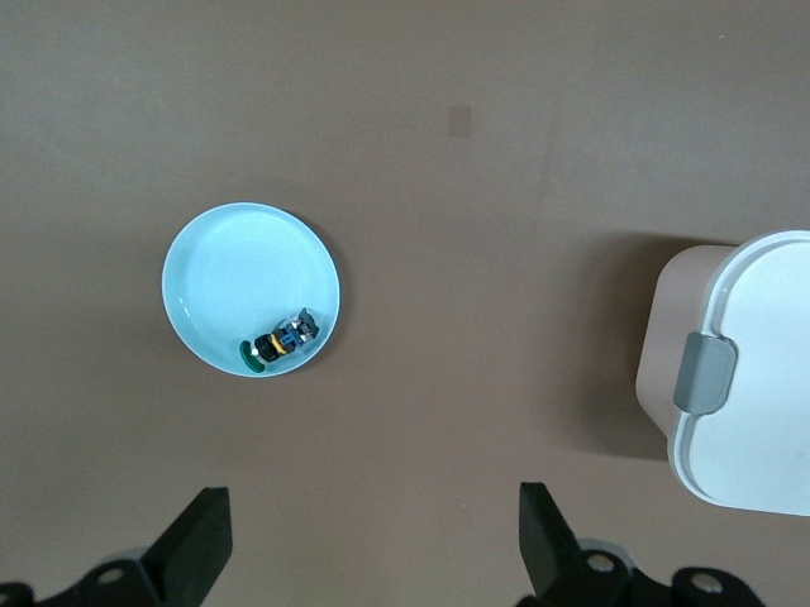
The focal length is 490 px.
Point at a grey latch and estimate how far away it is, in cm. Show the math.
Pixel: (705, 372)
Opposite edges: (696, 416), (714, 336)
Apparent span = sqrt((714 - 696)**2 + (416 - 336)**2) = 82 px
Real span ~ 6.6 cm
Depth = focal length * real span / apparent span = 490 * 6.6 / 82 = 39.4 cm
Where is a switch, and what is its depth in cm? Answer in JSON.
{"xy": [281, 343], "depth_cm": 50.0}
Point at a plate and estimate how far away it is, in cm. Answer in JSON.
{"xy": [229, 271], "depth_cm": 52.1}
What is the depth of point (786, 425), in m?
0.387
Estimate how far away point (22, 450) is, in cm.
57.2
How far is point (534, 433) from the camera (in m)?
0.562
